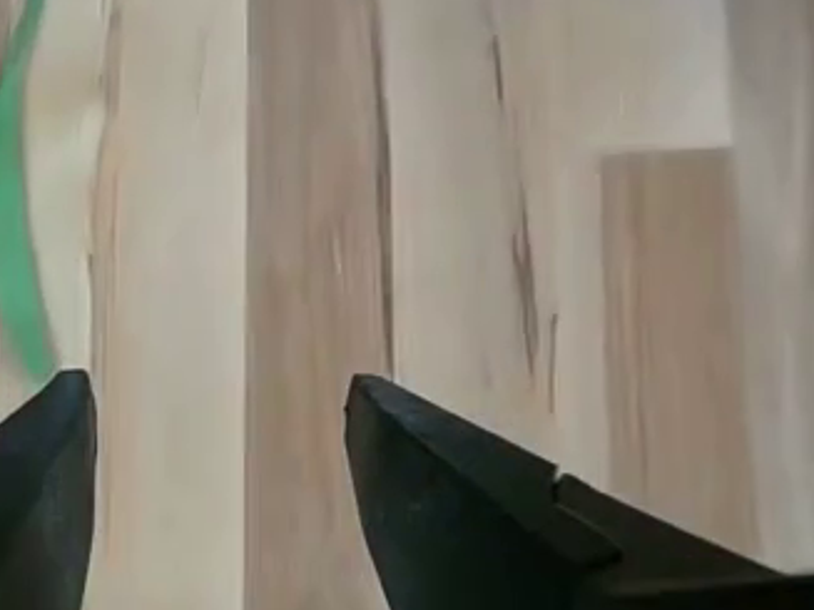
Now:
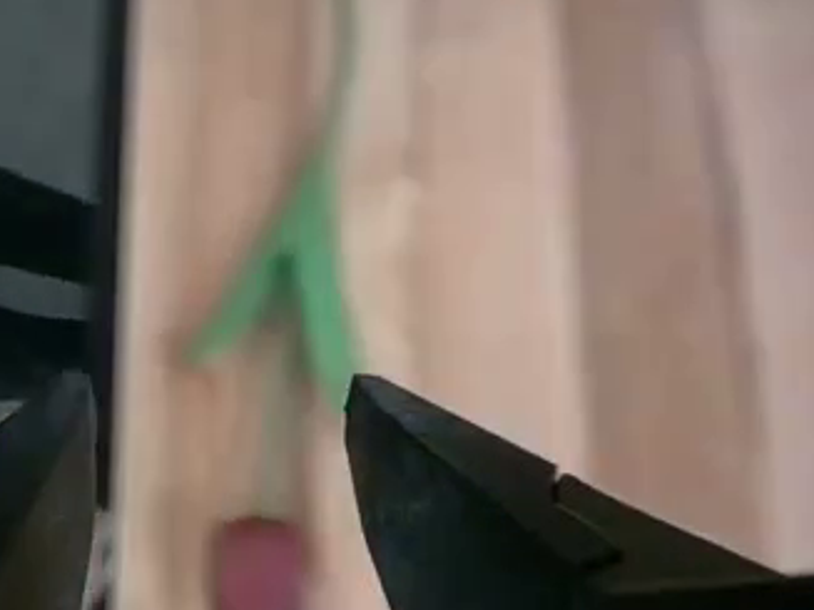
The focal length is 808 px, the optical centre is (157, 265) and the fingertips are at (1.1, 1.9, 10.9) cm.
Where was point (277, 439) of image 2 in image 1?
out of view
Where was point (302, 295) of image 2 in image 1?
out of view
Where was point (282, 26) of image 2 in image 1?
out of view
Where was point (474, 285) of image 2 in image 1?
[155, 217]
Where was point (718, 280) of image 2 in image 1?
[371, 227]
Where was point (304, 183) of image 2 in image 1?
out of view
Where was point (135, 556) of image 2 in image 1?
out of view
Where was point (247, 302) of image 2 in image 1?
out of view
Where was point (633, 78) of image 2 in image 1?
[311, 14]
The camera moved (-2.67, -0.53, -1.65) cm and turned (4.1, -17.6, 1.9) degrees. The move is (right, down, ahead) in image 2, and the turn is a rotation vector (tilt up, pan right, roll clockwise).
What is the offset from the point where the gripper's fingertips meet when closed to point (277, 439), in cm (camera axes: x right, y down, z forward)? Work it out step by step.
Same point in image 1: out of view, so can't triangulate
Estimated depth ~ 30.0 cm
Right of the camera = (x - centre x) * depth / focal length = (277 - 157) * 30.0 / 808 = 4.5 cm
Down from the camera = (y - centre y) * depth / focal length = (439 - 265) * 30.0 / 808 = 6.5 cm
Offset = (right, down, depth) - fingertips = (4.5, 6.5, 30.0) - (1.1, 1.9, 10.9) = (3.4, 4.6, 19.1) cm
Would closing now pinch that exact spot? no
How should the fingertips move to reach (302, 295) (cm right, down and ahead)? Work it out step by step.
Same point in image 1: out of view, so can't triangulate
Estimated depth ~ 29.0 cm
Right of the camera = (x - centre x) * depth / focal length = (302 - 157) * 29.0 / 808 = 5.2 cm
Down from the camera = (y - centre y) * depth / focal length = (295 - 265) * 29.0 / 808 = 1.1 cm
Offset = (right, down, depth) - fingertips = (5.2, 1.1, 29.0) - (1.1, 1.9, 10.9) = (4.1, -0.8, 18.1) cm
Would closing now pinch that exact spot? no
